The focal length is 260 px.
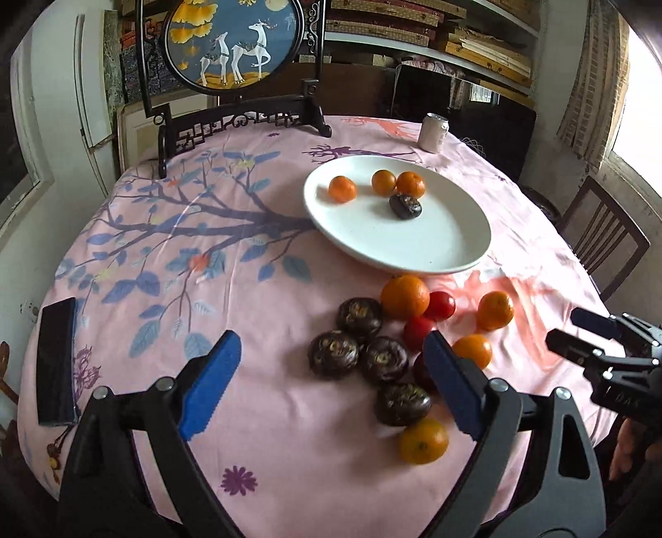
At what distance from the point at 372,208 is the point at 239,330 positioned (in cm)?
22.8

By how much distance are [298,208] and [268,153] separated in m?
0.193

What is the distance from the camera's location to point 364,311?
0.212 metres

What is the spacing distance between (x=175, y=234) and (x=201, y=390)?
0.278 m

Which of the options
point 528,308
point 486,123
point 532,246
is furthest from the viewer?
point 486,123

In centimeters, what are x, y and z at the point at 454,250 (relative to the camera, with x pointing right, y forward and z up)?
(15.4, 29.2, 1.5)

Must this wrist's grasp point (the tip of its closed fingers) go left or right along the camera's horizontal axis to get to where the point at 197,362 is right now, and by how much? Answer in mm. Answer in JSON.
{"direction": "left", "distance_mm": 51}

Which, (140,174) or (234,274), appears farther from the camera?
(140,174)

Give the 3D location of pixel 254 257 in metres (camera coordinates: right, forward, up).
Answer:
(-0.084, 0.268, 0.006)

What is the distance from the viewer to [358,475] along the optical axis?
0.432 ft

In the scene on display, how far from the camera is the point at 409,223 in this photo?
1.054ft

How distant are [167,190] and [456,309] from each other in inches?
18.20

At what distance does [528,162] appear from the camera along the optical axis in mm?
1165

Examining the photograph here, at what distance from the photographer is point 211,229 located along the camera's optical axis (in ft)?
0.968

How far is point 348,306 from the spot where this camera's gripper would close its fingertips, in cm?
8.5

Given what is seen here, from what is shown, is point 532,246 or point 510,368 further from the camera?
point 532,246

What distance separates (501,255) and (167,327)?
0.417 meters

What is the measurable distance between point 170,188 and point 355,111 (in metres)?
1.026

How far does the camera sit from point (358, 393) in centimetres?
17.9

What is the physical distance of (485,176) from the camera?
0.462m

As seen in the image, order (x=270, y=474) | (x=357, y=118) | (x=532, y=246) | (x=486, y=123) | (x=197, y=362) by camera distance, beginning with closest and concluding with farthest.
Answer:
(x=197, y=362) → (x=270, y=474) → (x=532, y=246) → (x=357, y=118) → (x=486, y=123)

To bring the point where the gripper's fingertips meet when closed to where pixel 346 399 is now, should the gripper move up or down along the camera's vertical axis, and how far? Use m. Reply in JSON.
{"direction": "down", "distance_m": 0.071}

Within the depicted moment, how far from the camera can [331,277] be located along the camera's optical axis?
10.12 inches

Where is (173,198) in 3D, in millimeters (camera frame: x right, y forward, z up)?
(-252, 343, 103)

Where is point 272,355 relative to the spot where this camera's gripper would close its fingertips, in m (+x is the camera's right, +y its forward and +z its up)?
(-0.048, 0.066, -0.042)

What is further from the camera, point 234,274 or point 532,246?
point 532,246

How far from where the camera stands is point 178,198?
342mm
